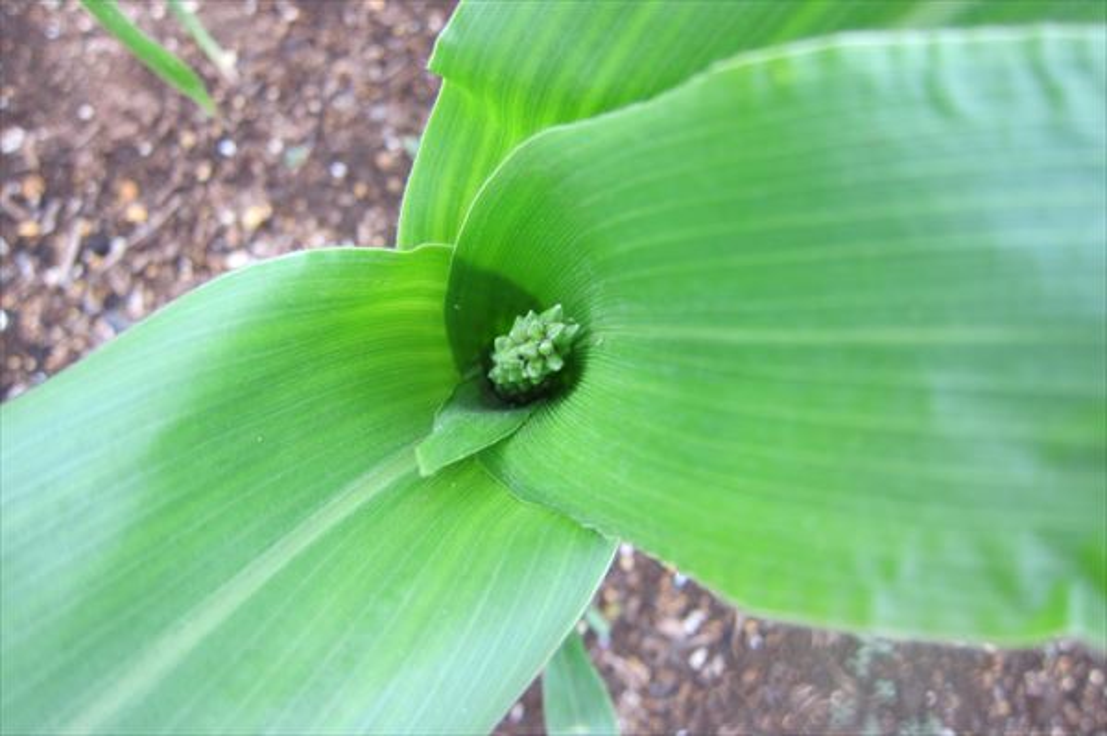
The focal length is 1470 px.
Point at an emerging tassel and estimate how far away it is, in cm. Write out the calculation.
Pixel: (532, 355)
Opposite edges: (500, 397), (561, 314)
Apparent size = √((561 - 500)² + (397 - 314)²) = 103 px
Actual size ≈ 1.8 cm
Distance from the camera = focal length × actual size / apparent size = 1470 × 1.8 / 103 = 25.7 cm
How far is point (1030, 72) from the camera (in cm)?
18.8
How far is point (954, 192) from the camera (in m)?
0.190
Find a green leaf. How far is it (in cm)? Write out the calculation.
Pixel: (467, 427)
Opposite edges: (417, 458), (535, 404)
Apparent size = √((535 - 417)² + (458 - 404)²) = 130 px
Actual size ≈ 2.2 cm
Distance from the camera = focal length × actual size / apparent size = 1470 × 2.2 / 130 = 24.9 cm
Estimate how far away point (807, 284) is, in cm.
19.9
